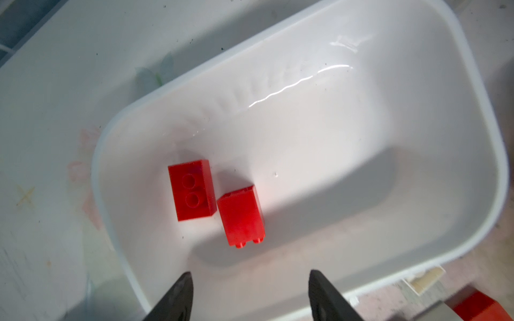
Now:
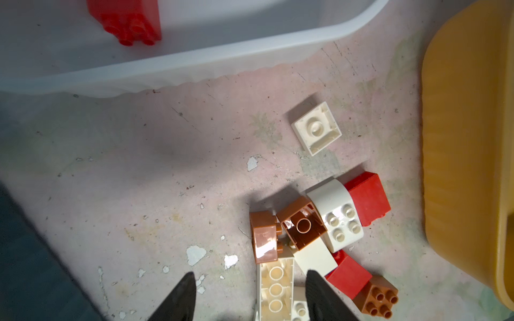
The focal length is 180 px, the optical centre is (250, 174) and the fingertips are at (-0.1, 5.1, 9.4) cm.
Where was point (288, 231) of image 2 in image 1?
out of view
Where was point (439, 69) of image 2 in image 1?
out of view
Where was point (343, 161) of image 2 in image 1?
[448, 284]
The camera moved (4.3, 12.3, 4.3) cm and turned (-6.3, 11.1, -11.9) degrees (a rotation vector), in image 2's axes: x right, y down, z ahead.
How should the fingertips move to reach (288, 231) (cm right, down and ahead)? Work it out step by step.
In image 1: out of view, so can't triangulate
Depth ~ 17.4 cm
Right of the camera ~ 3.7 cm
Down from the camera ~ 5.1 cm
From the fingertips = (right, down, depth) - fingertips = (3.7, 5.1, 17.4) - (-0.1, 5.1, 9.4) = (3.8, 0.0, 8.0) cm
Would closing now pinch that exact spot? no
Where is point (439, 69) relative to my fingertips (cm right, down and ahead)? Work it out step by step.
In image 1: out of view, so can't triangulate
Depth ~ 14.7 cm
Right of the camera ~ 15.4 cm
Down from the camera ~ -8.1 cm
From the fingertips = (right, down, depth) - fingertips = (15.4, -8.1, 14.7) - (-0.1, 5.1, 9.4) = (15.5, -13.2, 5.3) cm
Would closing now pinch that exact spot? no
